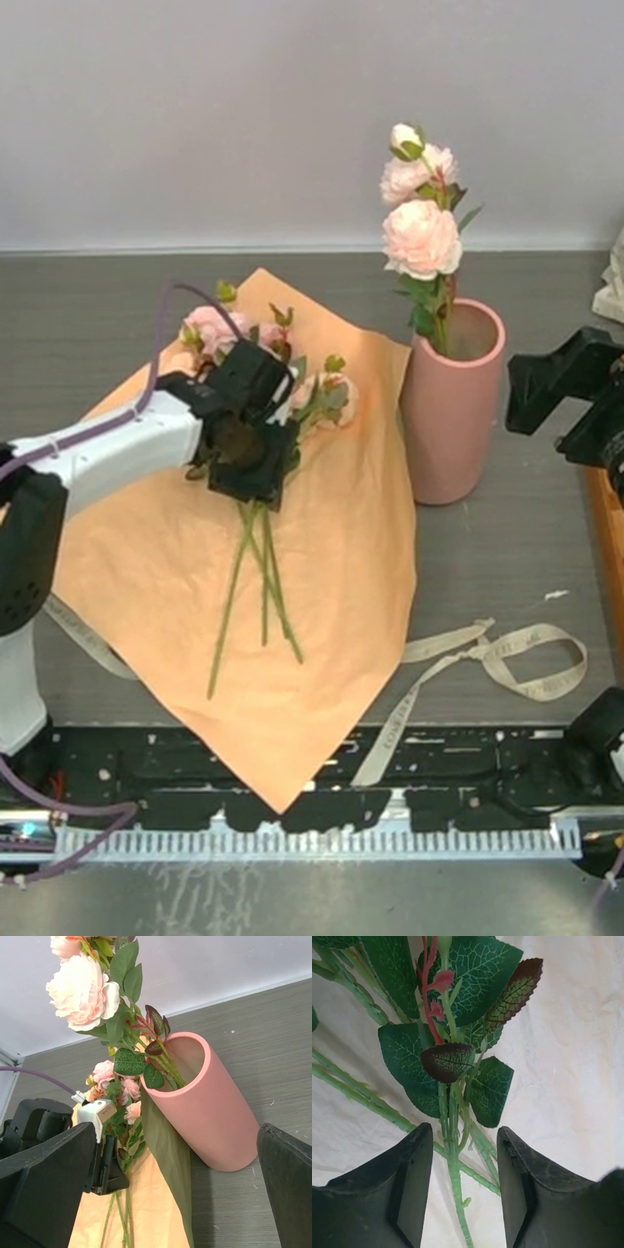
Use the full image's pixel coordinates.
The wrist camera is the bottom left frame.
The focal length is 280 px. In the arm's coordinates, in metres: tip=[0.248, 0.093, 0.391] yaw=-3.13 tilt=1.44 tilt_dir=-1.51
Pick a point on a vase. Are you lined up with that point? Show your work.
Vase: pixel (212, 1111)
Spot straight below the gripper: (267, 1221)
Gap right in the image: about -0.020 m
Gap up in the image: about 0.096 m
Image right, in the arm's axes = (cos(yaw), sin(yaw)) = (cos(-3.13), sin(-3.13)) = (-1.000, -0.012)
Image up, in the arm's axes = (-sin(yaw), cos(yaw)) = (0.012, -1.000)
Move = gap right * image right + gap up * image up = -0.020 * (-1.000, -0.012) + 0.096 * (0.012, -1.000) = (0.021, -0.096) m
Target = tip + move = (0.248, 0.093) + (0.021, -0.096) = (0.269, -0.003) m
Length of the move = sqrt(0.021^2 + (-0.096)^2) = 0.098 m
Lined up (within 0.02 m)? 0.098 >= 0.02, so no
